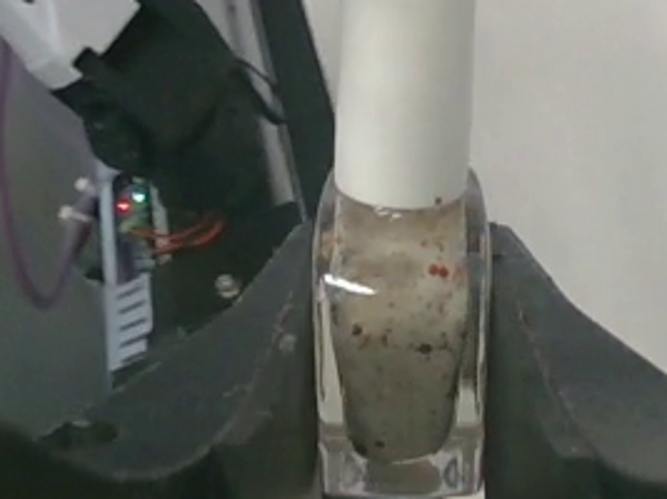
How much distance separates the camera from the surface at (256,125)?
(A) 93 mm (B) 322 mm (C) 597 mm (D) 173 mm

C

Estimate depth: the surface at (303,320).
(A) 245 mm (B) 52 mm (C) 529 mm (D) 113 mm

D

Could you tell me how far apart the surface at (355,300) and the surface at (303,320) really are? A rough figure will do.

7 mm.

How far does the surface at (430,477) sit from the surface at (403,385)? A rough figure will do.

13 mm.

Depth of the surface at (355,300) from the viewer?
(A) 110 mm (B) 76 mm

A

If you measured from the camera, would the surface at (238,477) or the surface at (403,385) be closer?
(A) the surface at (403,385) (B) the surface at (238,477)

B

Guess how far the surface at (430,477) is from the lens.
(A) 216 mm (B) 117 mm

B

